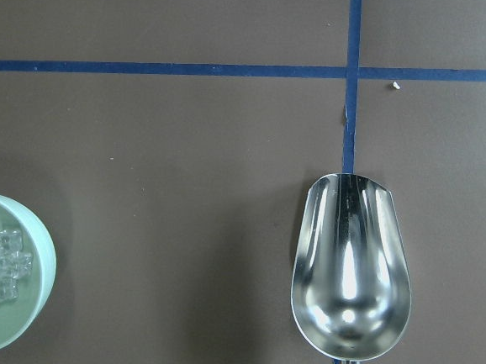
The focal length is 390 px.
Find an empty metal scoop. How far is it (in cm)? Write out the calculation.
Location: (352, 280)
Edges: (293, 267), (407, 267)
Size in the image = 407 − 293 = 114 px
Actual size ≈ 9.6 cm
Distance from the camera = focal length × actual size ÷ size in the image = 390 × 9.6 ÷ 114 = 32.8 cm
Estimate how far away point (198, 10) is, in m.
0.346
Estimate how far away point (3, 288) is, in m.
0.350
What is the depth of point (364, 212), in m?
0.332
